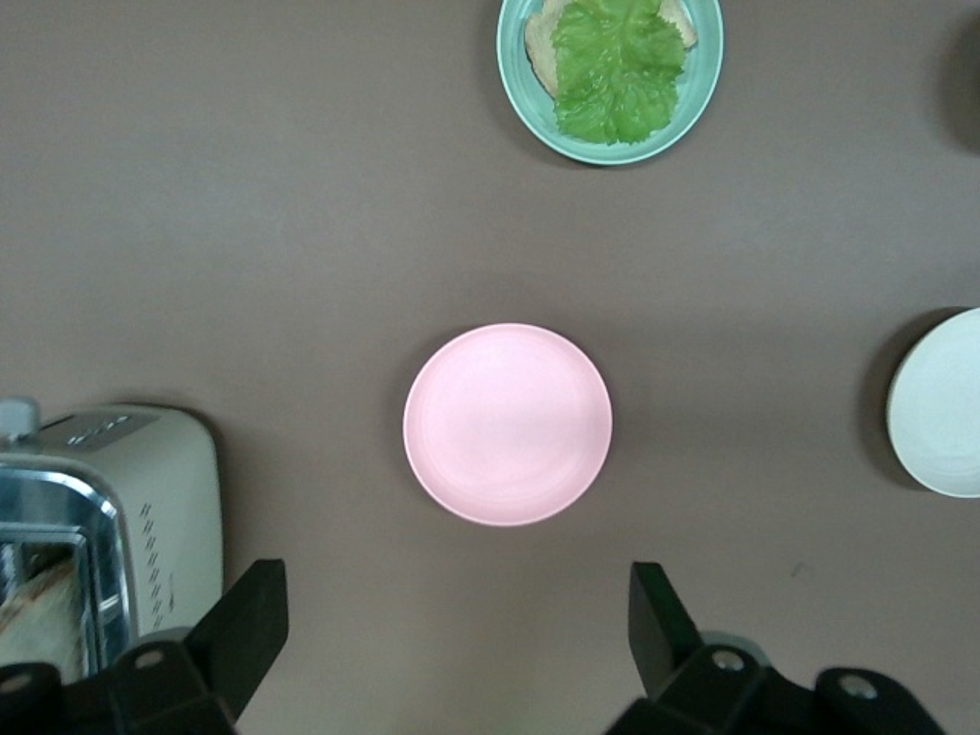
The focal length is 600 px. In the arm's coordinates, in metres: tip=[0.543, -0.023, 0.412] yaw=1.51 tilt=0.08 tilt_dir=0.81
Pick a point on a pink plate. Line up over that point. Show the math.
Pink plate: at (509, 412)
Going straight down, the gripper lands at: (457, 380)
Offset right in the picture ≈ 0.048 m
Offset up in the picture ≈ -0.033 m
Picture right, in the arm's axes = (cos(yaw), sin(yaw)) = (cos(1.51), sin(1.51)) = (0.061, 0.998)
Picture up, in the arm's axes = (-sin(yaw), cos(yaw)) = (-0.998, 0.061)
Move = offset right × picture right + offset up × picture up = 0.048 × (0.061, 0.998) + (-0.033) × (-0.998, 0.061) = (0.036, 0.046) m
New position = tip + move = (0.543, -0.023) + (0.036, 0.046) = (0.579, 0.023) m
Length of the move = √(0.036² + 0.046²) = 0.058 m
Lined up already (within 0.02 m)? 0.058 ≥ 0.02, so no
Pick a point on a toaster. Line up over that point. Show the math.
Toaster: at (111, 504)
Going straight down, the gripper lands at: (457, 380)
Offset right in the picture ≈ -0.240 m
Offset up in the picture ≈ -0.055 m
Picture right, in the arm's axes = (cos(yaw), sin(yaw)) = (cos(1.51), sin(1.51)) = (0.061, 0.998)
Picture up, in the arm's axes = (-sin(yaw), cos(yaw)) = (-0.998, 0.061)
Move = offset right × picture right + offset up × picture up = -0.240 × (0.061, 0.998) + (-0.055) × (-0.998, 0.061) = (0.040, -0.243) m
New position = tip + move = (0.543, -0.023) + (0.040, -0.243) = (0.583, -0.266) m
Length of the move = √(0.040² + (-0.243)²) = 0.246 m
Lined up already (within 0.02 m)? 0.246 ≥ 0.02, so no
